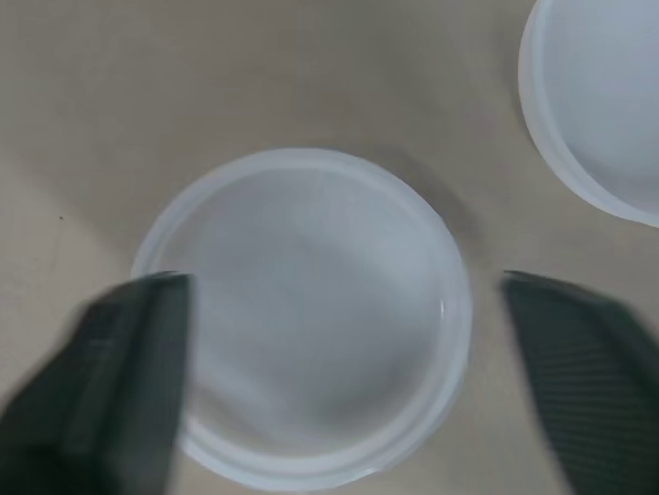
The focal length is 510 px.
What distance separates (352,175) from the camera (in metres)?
0.103

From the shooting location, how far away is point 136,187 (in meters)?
0.112

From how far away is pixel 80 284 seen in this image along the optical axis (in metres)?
0.110

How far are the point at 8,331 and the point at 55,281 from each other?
0.015m

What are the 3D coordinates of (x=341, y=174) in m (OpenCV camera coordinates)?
(0.002, -0.015, 0.103)

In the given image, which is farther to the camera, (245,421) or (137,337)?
(245,421)

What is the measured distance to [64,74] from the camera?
110 millimetres

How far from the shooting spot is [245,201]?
4.11 inches

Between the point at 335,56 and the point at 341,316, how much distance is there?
2.35 inches

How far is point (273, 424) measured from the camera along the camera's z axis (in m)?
0.106

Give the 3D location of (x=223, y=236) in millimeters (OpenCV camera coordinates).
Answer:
(-22, -2, 104)

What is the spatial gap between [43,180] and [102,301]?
0.174ft

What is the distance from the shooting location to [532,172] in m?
0.120

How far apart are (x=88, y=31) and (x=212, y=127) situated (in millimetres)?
36

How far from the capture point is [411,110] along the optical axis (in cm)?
11.9

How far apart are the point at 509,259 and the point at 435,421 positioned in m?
0.040

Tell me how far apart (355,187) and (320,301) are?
0.025 m

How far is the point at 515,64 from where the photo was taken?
0.398 ft

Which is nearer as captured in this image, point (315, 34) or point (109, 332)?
point (109, 332)

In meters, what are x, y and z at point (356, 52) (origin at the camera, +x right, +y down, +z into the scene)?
(0.006, -0.045, 0.117)
